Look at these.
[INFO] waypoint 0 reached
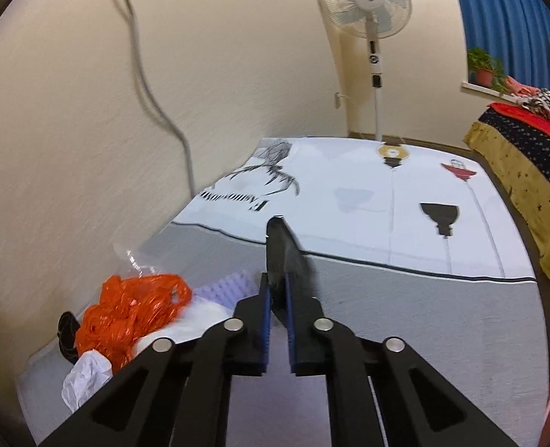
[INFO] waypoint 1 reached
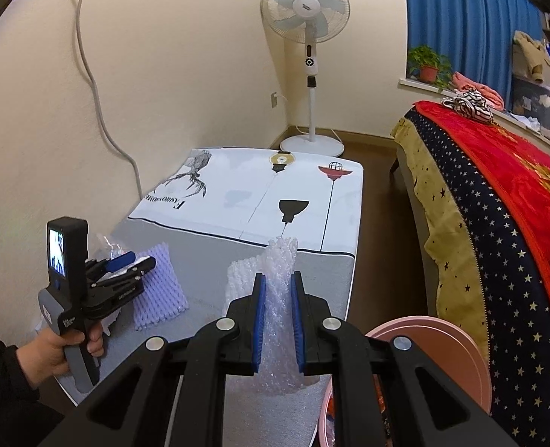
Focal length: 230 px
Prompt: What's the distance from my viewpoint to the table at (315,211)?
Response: 41.2 cm

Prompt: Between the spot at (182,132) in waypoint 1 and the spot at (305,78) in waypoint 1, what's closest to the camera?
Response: the spot at (182,132) in waypoint 1

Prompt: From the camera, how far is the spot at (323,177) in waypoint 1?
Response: 49.9 cm

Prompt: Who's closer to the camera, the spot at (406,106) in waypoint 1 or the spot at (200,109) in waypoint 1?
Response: the spot at (200,109) in waypoint 1

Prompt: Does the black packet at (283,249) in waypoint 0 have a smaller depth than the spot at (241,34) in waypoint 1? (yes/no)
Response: yes

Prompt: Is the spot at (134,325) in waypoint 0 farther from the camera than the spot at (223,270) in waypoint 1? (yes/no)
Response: no

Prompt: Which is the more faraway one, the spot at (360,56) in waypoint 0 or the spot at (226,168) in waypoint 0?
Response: the spot at (360,56) in waypoint 0

